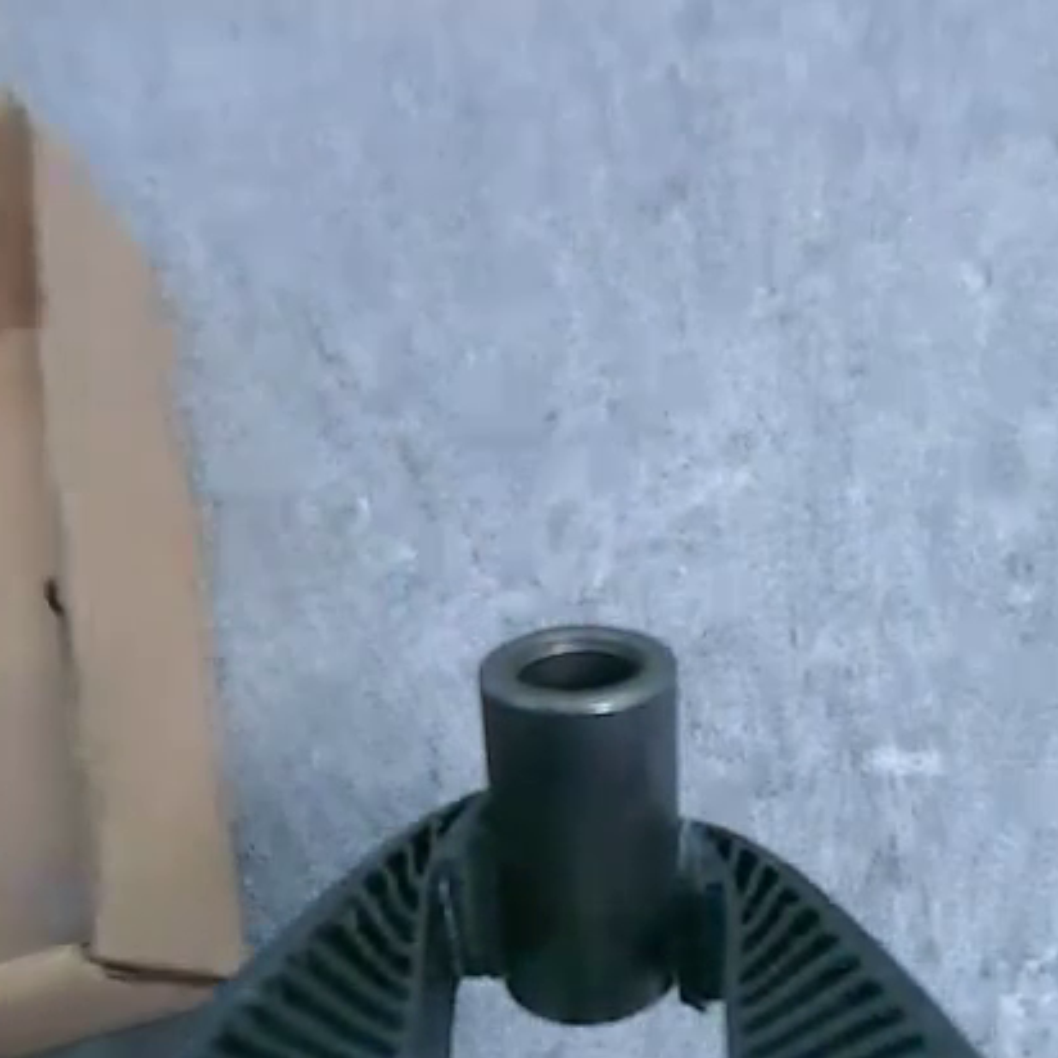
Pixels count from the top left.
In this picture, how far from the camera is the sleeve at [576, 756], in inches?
4.2
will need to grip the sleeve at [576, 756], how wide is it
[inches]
0.8
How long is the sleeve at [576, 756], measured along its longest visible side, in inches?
1.6
